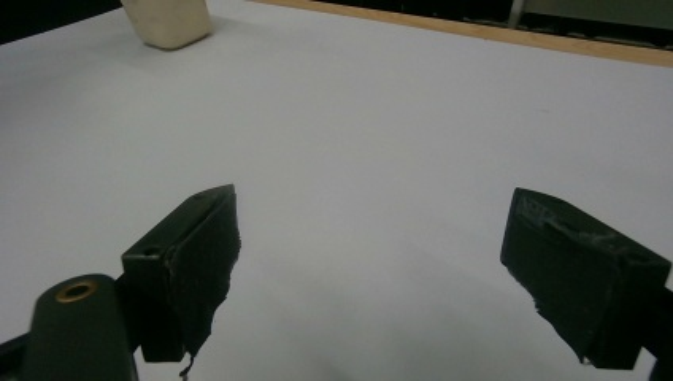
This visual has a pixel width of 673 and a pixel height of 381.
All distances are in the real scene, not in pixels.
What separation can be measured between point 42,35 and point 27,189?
0.405 meters

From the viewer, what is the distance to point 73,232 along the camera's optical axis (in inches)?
8.76

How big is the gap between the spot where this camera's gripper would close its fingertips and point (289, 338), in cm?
8.8

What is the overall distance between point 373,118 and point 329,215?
0.112 meters

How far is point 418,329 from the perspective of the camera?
0.162m

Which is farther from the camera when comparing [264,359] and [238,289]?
[238,289]

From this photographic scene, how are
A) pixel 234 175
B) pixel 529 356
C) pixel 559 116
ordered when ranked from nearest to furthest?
pixel 529 356 → pixel 234 175 → pixel 559 116

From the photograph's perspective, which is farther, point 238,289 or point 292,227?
point 292,227

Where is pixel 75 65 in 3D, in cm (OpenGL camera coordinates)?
(-32.2, 15.4, -42.4)

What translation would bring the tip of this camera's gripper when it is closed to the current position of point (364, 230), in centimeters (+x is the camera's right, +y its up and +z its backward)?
(0.8, -1.8, -9.4)

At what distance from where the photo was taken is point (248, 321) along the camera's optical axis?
6.73 inches

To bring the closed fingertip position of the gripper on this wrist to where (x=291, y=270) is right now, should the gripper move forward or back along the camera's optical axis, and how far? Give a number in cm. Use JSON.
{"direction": "forward", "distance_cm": 7.8}

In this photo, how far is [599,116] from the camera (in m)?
0.270

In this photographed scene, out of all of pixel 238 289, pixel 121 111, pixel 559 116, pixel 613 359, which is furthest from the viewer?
pixel 121 111

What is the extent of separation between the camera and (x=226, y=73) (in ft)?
1.229

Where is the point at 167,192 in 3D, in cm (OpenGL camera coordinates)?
(-11.9, -0.2, -24.3)

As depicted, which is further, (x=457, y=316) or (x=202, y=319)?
(x=457, y=316)

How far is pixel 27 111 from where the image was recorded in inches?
13.66

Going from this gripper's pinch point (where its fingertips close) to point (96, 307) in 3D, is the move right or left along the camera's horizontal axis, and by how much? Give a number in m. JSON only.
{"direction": "left", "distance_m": 0.048}

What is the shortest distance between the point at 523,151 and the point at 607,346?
20.9cm

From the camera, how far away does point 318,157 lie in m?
0.259

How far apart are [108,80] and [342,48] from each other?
0.267 meters

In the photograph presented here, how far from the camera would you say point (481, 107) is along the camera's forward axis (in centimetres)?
29.1

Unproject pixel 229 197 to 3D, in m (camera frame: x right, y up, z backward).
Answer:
(-0.027, -0.002, -0.088)

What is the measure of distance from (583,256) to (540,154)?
205 millimetres

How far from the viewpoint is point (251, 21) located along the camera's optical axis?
1.615 ft

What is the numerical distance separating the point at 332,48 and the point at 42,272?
0.337 meters
